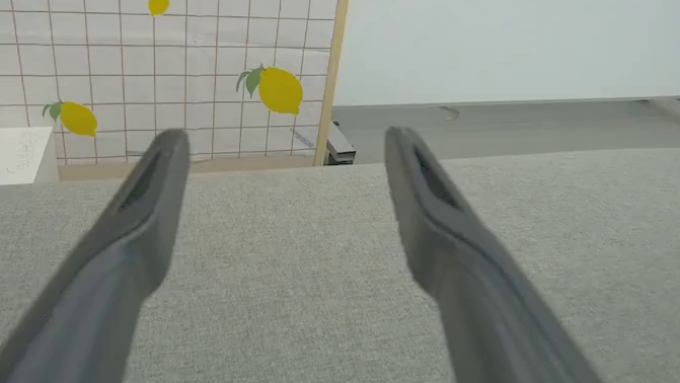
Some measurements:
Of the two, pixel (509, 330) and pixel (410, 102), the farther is pixel (410, 102).
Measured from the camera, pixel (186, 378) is 20.7cm away.
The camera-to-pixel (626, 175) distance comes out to 44.7cm.
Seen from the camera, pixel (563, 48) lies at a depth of 126.1cm.
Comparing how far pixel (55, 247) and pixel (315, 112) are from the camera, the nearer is pixel (55, 247).
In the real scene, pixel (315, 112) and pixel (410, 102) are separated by 36.5cm, point to point.
